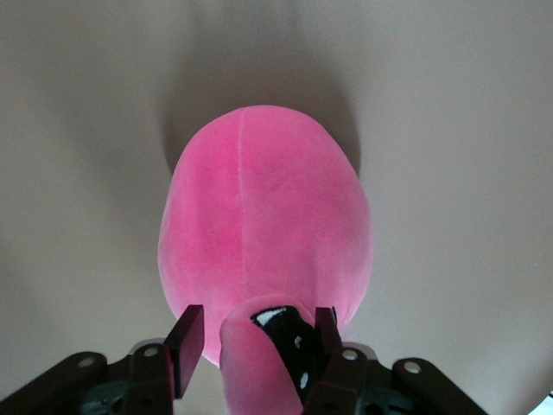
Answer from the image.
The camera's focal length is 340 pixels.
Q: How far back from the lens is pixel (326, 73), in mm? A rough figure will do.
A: The depth is 211 millimetres.
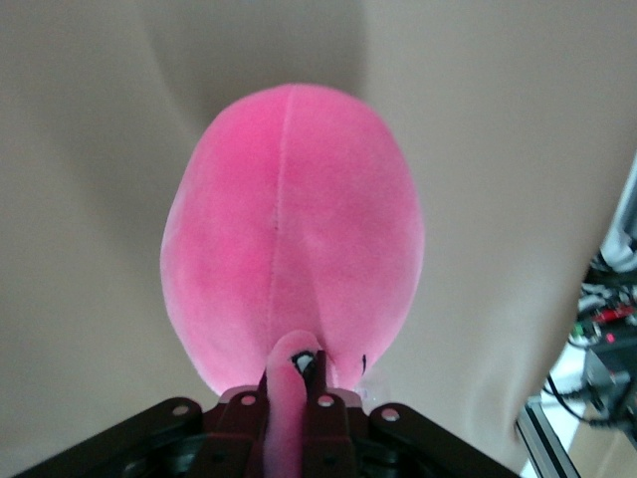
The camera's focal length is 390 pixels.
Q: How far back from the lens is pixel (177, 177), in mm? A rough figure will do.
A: The depth is 339 millimetres.
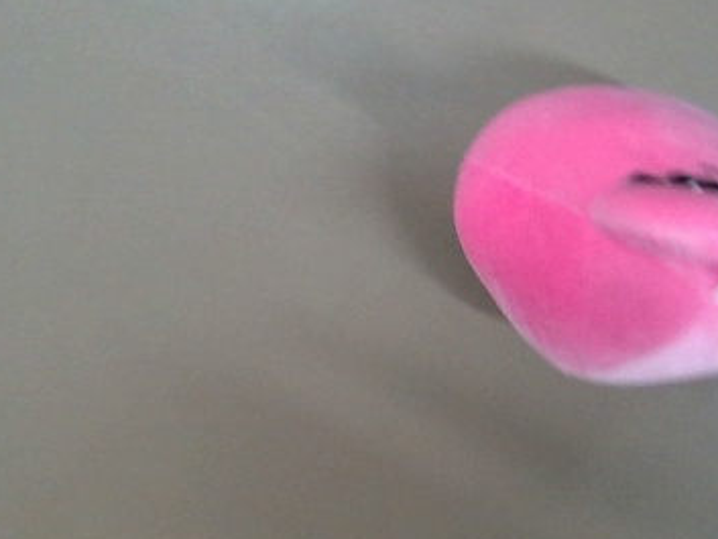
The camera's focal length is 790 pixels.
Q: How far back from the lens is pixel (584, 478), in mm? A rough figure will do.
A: The depth is 502 millimetres.
